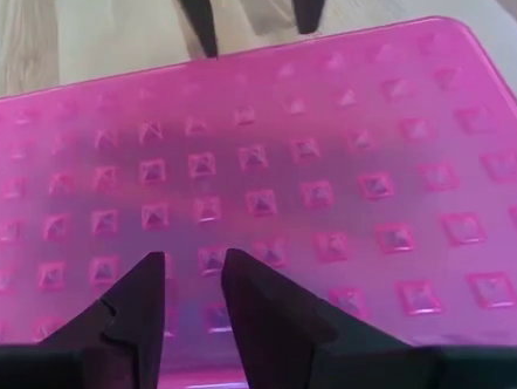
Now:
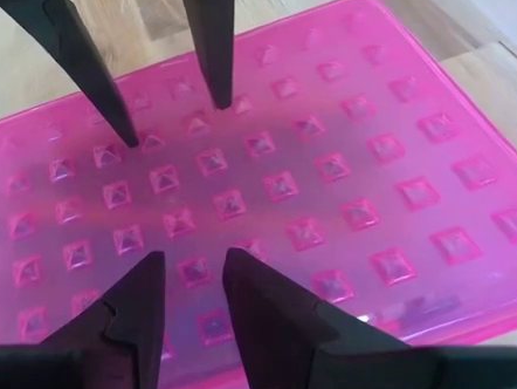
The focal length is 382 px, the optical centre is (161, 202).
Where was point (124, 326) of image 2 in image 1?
on the gripper
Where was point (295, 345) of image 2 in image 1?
on the gripper
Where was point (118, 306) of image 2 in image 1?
on the gripper
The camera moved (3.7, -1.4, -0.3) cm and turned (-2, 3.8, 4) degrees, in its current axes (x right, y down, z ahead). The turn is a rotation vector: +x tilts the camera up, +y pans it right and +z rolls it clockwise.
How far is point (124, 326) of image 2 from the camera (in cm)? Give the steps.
Match in image 1: it moves with the camera, so can't triangulate
Estimated depth ≈ 6.4 cm
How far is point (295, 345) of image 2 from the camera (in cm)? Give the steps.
Match in image 1: it moves with the camera, so can't triangulate
Estimated depth ≈ 6.5 cm
